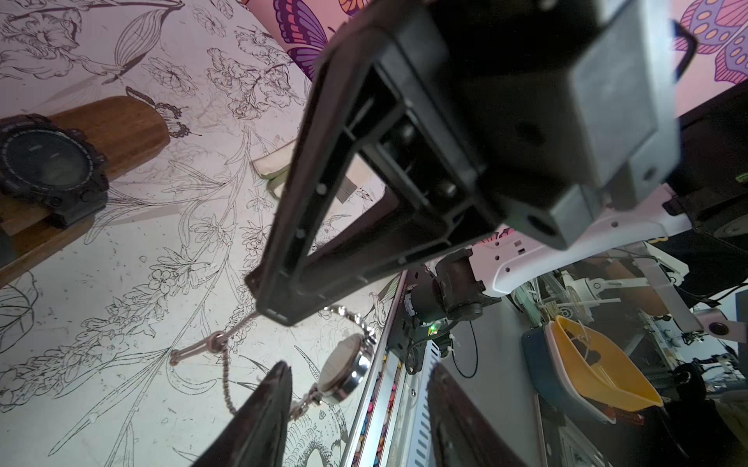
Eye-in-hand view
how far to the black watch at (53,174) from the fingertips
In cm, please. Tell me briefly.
Around 22.4 cm, I'd say.

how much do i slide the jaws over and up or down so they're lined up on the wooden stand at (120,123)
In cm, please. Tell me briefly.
Move the gripper 19.6 cm left and 6.3 cm up.

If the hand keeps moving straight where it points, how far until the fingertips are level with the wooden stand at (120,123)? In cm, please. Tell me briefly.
16.5 cm or so.

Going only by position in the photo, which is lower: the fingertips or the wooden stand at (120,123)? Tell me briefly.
In the photo, the fingertips appear lower than the wooden stand at (120,123).

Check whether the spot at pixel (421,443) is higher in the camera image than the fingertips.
No.

